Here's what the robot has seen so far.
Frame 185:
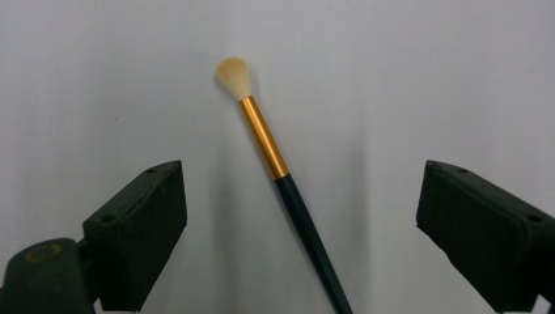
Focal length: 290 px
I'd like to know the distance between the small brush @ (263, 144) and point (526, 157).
roughly 13.8 centimeters
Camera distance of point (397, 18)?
roughly 13.3 centimeters
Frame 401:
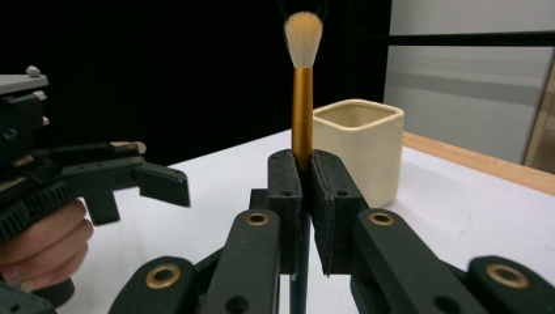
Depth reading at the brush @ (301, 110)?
roughly 8.6 centimeters
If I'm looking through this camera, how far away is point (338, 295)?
roughly 22.7 centimeters
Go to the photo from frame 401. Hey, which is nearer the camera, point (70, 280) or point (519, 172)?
point (70, 280)
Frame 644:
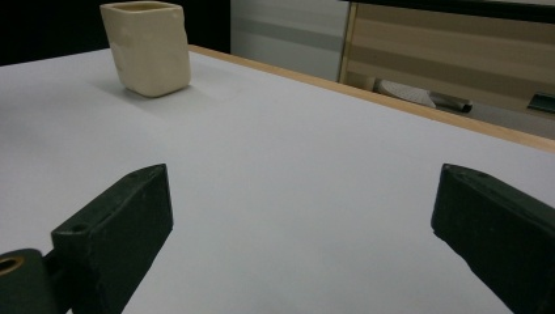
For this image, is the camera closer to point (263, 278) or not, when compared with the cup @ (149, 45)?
yes
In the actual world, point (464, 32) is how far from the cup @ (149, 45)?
roughly 125.8 centimeters
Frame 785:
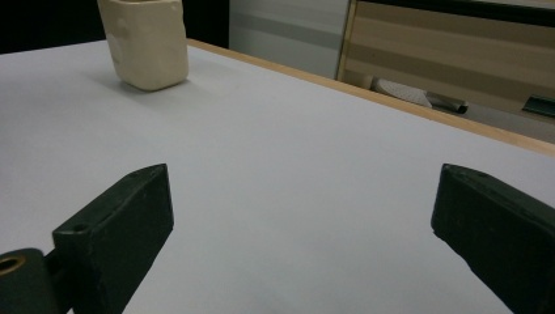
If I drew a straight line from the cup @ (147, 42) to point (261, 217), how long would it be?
roughly 26.6 centimeters
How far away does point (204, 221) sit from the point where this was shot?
roughly 20.3 centimeters
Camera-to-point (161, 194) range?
roughly 8.2 centimeters
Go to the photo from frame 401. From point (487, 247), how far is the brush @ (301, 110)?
roughly 26.5 centimeters
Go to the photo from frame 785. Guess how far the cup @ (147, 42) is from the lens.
roughly 34.0 centimeters
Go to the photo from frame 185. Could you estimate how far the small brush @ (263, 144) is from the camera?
roughly 11.6 centimeters
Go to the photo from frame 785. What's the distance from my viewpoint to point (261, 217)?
roughly 21.0 centimeters
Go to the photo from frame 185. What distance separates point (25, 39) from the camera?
roughly 10.5 centimeters
